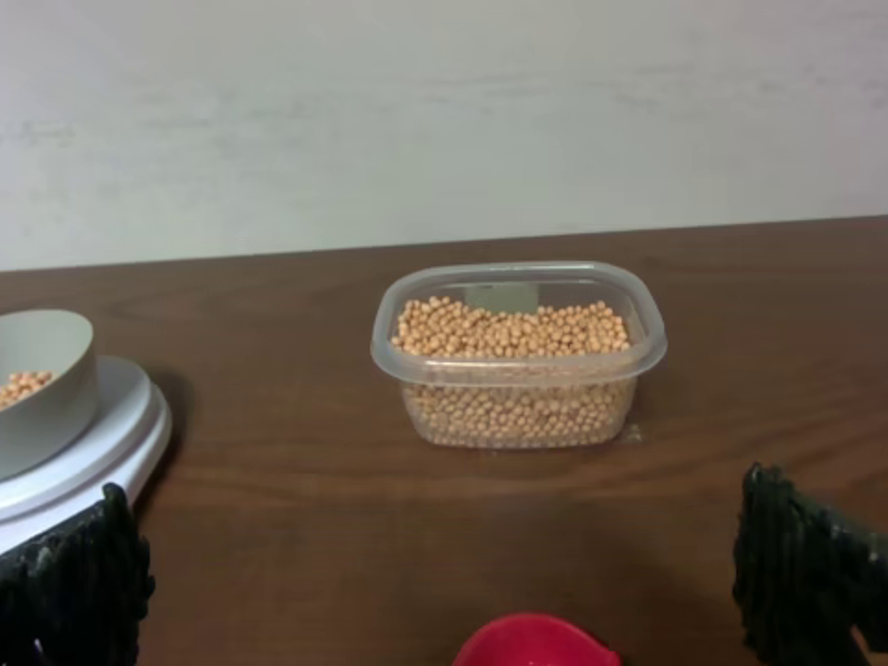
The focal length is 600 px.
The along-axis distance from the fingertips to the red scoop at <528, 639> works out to 0.08m.
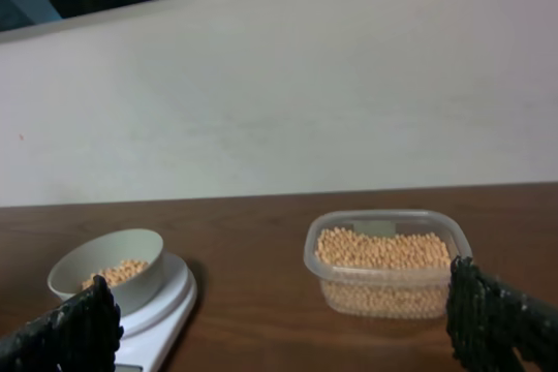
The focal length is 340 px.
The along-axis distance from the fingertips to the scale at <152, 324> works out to 0.18m.
